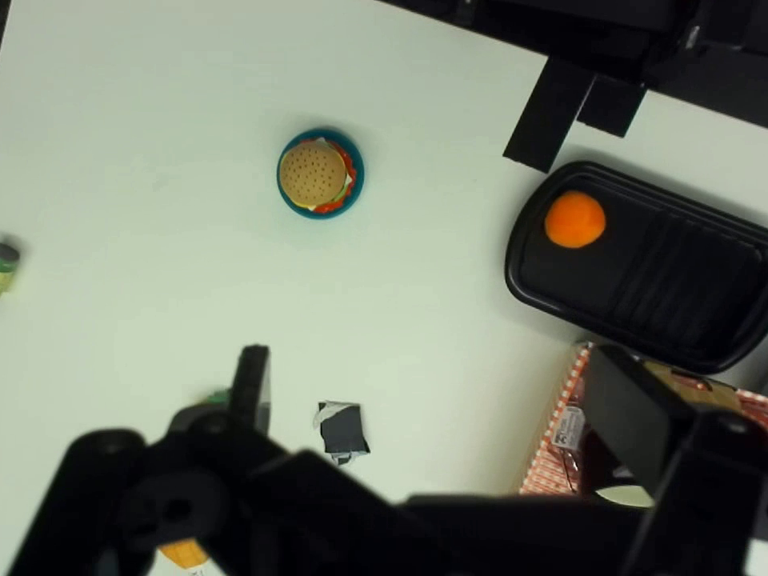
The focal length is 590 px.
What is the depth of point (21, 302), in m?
0.781
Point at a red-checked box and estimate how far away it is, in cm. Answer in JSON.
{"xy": [546, 475], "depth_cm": 64.3}
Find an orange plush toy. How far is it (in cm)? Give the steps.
Position in the image: (576, 220)
Edge pixels: (551, 205), (599, 237)
Size in pixels = √((599 - 551)² + (237 - 205)²) = 58 px
Real size ≈ 5.6 cm
Distance from the camera = focal length · real size / size in pixels = 590 · 5.6 / 58 = 57.0 cm
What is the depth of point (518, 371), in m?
0.654
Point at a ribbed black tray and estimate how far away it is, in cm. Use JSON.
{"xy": [665, 275], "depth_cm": 60.2}
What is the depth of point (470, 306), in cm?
65.2
